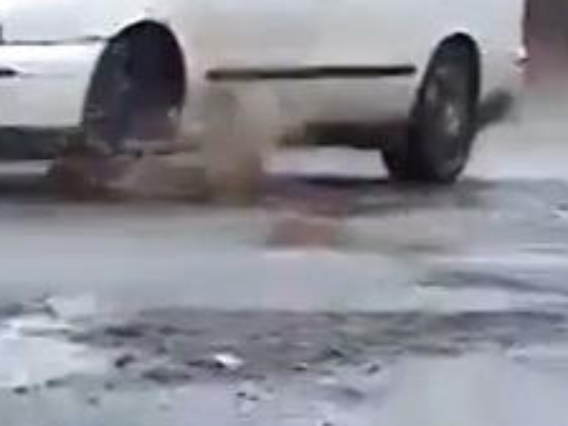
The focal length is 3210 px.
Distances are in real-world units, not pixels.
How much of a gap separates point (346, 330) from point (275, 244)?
2.18 meters

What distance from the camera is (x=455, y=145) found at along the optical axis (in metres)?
13.4

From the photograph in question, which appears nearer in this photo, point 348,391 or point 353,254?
point 348,391

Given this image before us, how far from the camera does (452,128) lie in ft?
43.7

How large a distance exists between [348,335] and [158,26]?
4.14 meters

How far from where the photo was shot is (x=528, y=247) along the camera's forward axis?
32.1 feet

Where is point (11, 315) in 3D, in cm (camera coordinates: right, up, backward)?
(-63, -24, -737)

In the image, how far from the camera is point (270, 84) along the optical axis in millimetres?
11909

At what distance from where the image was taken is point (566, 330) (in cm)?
752

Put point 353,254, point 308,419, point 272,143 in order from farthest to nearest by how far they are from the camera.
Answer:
1. point 272,143
2. point 353,254
3. point 308,419

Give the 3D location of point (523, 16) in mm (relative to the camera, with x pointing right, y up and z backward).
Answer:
(1063, 874, -14360)

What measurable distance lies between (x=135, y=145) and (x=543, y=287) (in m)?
3.02

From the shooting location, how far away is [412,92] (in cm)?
1296

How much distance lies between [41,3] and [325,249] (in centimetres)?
177

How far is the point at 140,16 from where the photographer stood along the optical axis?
1105cm

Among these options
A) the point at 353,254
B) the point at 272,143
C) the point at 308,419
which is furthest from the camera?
the point at 272,143

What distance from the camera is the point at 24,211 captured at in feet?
34.1

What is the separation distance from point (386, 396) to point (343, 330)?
0.96 metres

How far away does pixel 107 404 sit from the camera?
6.09 metres

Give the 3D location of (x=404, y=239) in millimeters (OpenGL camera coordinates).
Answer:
(369, -82, -9899)

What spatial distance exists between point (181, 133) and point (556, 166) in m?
4.20

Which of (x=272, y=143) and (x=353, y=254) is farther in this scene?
(x=272, y=143)
